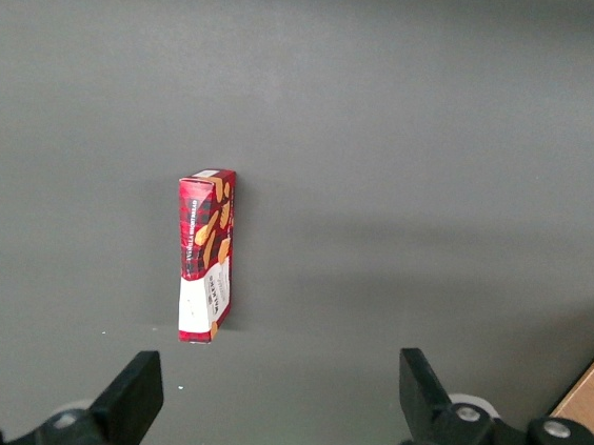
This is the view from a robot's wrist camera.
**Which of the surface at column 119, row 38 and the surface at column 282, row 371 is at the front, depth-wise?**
The surface at column 119, row 38 is closer.

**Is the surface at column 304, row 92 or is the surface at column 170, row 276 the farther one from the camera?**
My answer is the surface at column 170, row 276.

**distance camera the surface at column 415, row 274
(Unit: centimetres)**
56.4 cm, roughly.

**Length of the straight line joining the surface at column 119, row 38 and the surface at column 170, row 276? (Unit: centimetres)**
Somewhere around 31.1 cm.

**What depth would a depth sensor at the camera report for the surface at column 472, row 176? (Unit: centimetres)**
It's 52.4 cm away.

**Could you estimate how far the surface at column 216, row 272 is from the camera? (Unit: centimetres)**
Maybe 50.5 cm.

